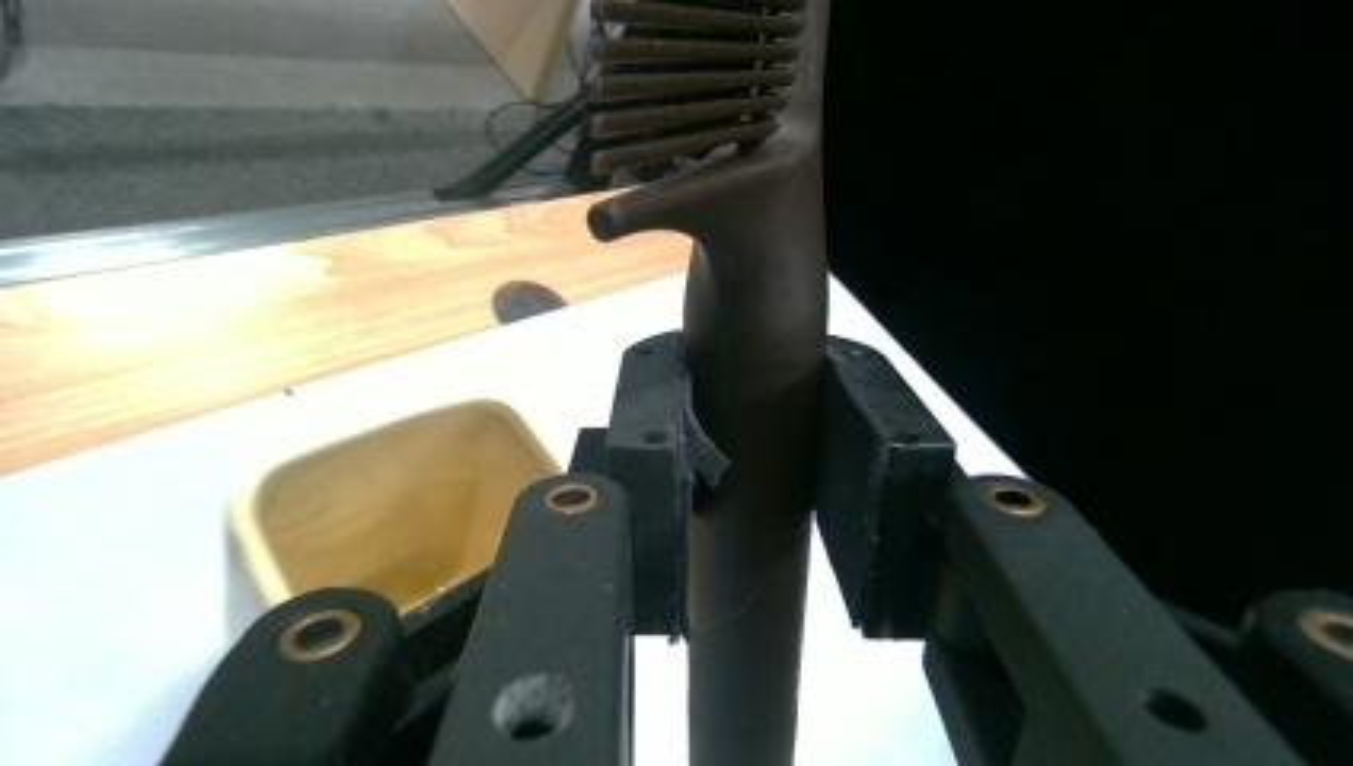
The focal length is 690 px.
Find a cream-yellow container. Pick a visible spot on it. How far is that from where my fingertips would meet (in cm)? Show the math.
Where the fingertips would meet: at (739, 422), depth ≈ 11.2 cm
Cream-yellow container: at (378, 512), depth ≈ 21.3 cm
Forward = object depth - fingertip depth = 21.3 - 11.2 = 10.1 cm
Right of the fingertips ≈ -10.2 cm
Down from the fingertips ≈ 3.4 cm
Distance = sqrt(forward^2 + right^2 + down^2) = sqrt(10.1^2 + (-10.2)^2 + 3.4^2) = 14.8 cm
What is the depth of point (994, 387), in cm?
107.3
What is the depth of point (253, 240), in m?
1.182
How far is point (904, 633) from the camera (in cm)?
8.5
